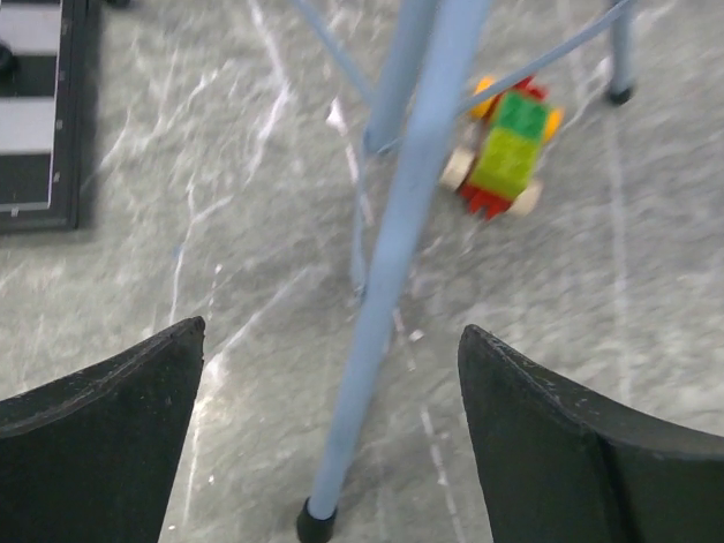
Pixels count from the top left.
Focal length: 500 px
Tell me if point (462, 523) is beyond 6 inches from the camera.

yes

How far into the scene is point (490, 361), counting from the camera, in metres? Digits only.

0.116

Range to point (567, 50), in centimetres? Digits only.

39.7

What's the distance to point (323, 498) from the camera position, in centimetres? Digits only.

23.9

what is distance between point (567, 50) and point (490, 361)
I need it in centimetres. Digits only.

36.9

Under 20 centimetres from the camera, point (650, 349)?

no

